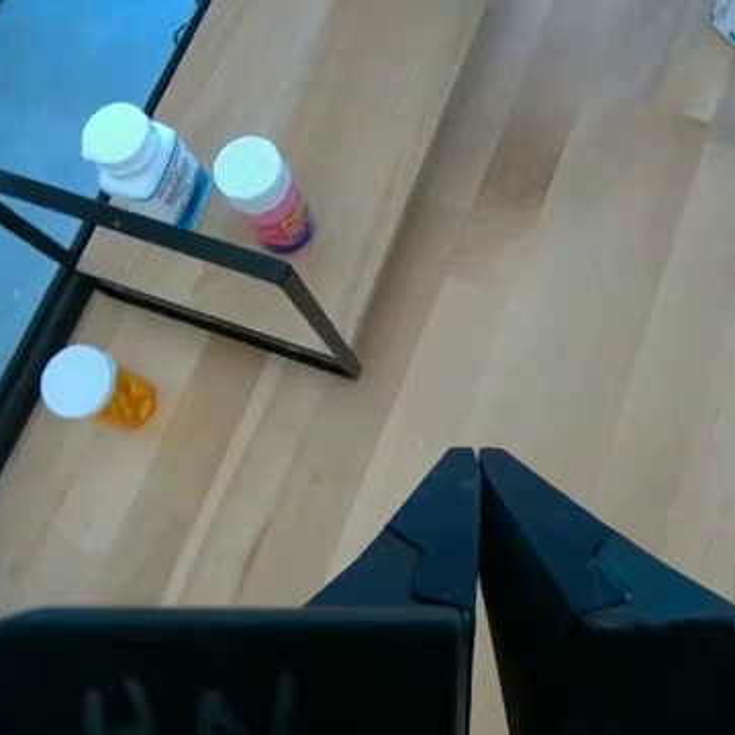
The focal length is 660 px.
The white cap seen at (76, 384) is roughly 4.6 cm across.
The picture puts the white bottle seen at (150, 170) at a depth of 37.5 cm.
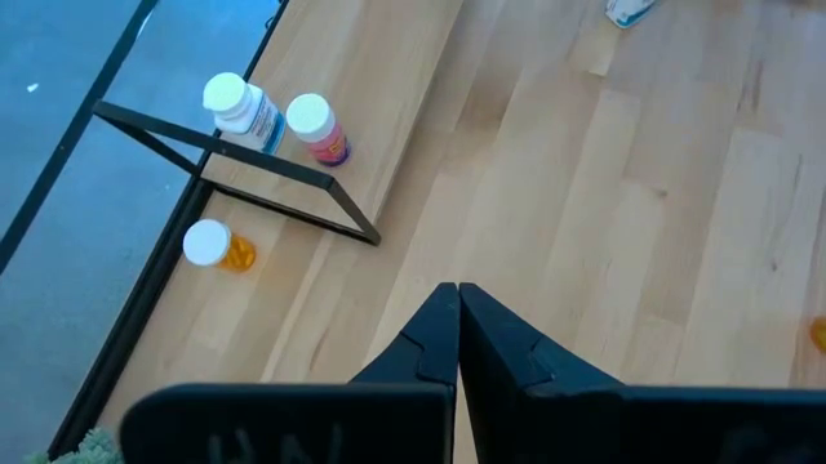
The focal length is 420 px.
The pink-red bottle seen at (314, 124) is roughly 3.4 cm across.
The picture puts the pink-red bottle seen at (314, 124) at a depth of 35.3 cm.
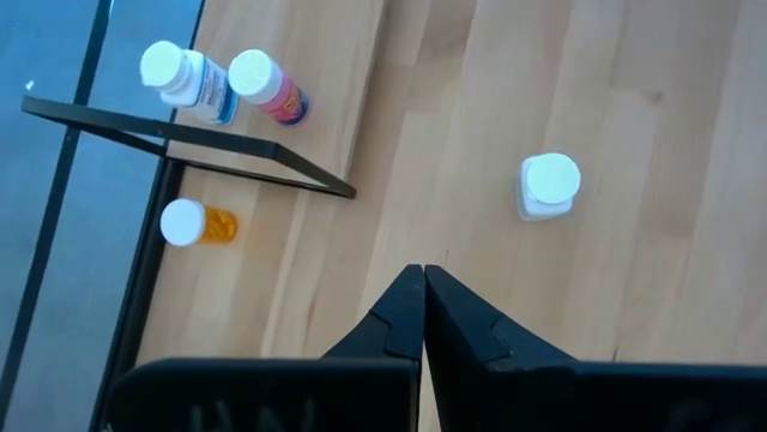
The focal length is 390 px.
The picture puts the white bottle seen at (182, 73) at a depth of 31.6 cm.
